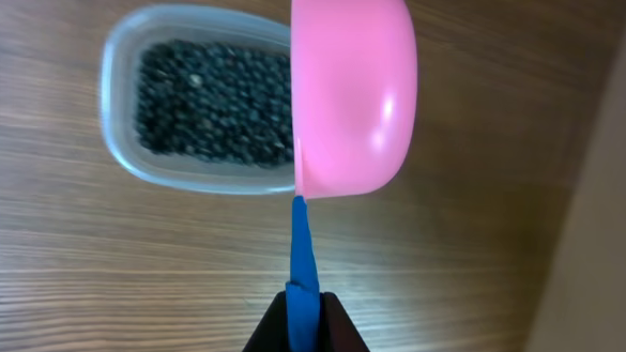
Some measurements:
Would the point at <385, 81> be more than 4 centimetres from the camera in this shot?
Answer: yes
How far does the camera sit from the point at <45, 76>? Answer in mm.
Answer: around 258 millimetres
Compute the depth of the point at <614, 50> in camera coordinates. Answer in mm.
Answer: around 449 millimetres
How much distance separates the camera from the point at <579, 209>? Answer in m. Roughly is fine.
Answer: around 0.48 metres
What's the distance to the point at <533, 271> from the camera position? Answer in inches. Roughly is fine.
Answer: around 19 inches
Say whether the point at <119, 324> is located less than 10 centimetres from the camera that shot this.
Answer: no
